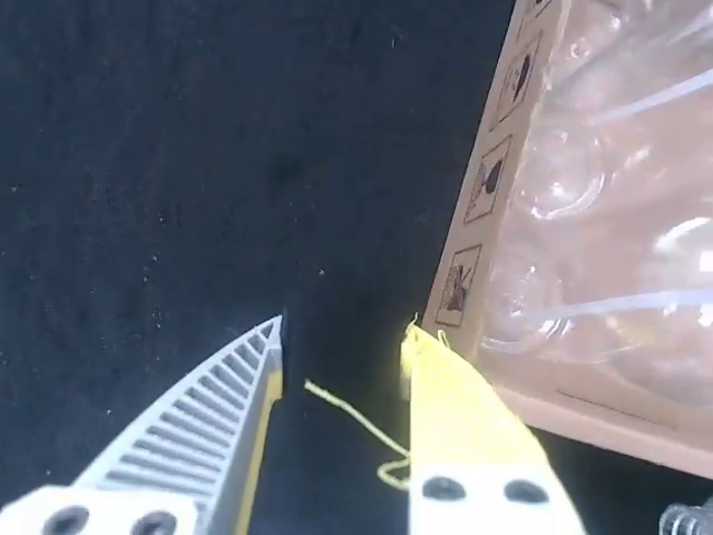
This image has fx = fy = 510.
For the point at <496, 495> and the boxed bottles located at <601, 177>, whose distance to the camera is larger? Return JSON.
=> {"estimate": "boxed bottles located at <601, 177>"}
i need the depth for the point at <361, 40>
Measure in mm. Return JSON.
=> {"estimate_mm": 172}
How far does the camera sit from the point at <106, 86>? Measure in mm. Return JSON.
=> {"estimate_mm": 161}
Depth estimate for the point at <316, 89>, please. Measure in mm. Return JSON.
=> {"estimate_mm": 169}
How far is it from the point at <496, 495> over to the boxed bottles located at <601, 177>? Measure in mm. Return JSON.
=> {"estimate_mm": 138}
